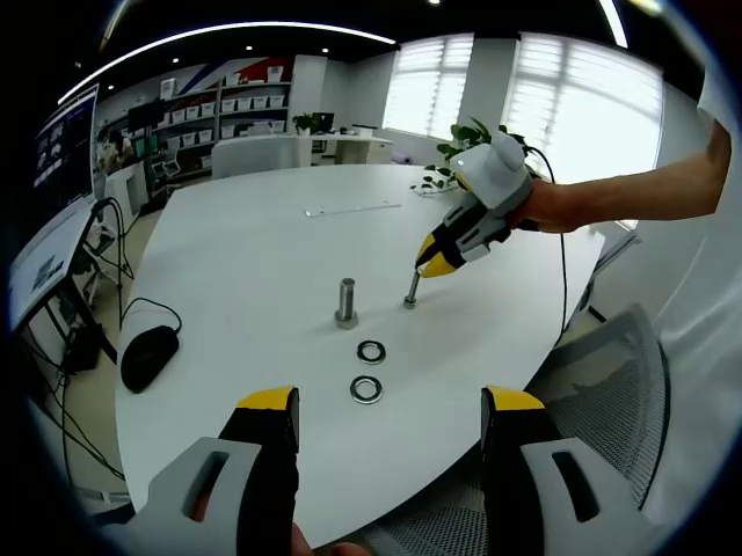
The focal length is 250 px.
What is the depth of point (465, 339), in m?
0.335
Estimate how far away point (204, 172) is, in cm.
318.1
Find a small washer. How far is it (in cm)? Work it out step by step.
Position in the image: (362, 379)
Edges: (350, 389), (382, 389)
Size in the image = 382 - 350 = 32 px
Real size: about 3.5 cm
Distance from the camera = focal length * real size / size in the image = 250 * 3.5 / 32 = 27.3 cm
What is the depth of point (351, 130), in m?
3.244
